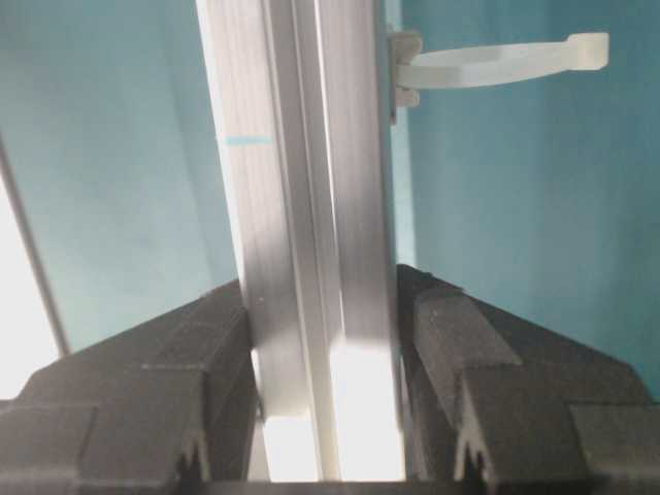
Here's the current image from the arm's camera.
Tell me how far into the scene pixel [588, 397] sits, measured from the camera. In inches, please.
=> 3.2
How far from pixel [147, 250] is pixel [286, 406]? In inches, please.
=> 15.1
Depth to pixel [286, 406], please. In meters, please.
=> 0.135
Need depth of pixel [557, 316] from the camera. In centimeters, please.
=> 47.3
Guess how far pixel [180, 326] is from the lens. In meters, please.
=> 0.109
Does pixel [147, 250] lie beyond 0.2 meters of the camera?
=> Yes.
